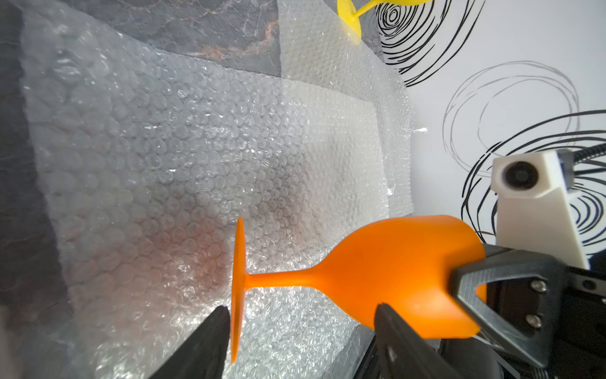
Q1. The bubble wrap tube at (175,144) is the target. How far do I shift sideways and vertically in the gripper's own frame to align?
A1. left by 8.2 centimetres and up by 5.1 centimetres

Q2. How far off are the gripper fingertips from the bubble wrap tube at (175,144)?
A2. 12.2 centimetres

